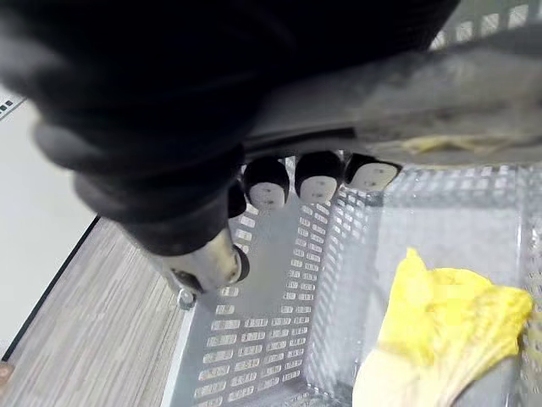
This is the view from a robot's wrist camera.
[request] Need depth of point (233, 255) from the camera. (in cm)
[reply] 9.6 centimeters
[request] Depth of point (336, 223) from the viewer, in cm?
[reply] 34.5 centimeters
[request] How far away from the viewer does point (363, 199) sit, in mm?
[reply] 344 millimeters
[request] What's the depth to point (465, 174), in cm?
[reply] 28.1 centimeters
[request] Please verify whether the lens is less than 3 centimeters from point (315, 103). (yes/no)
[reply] no
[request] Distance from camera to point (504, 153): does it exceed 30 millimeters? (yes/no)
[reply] yes
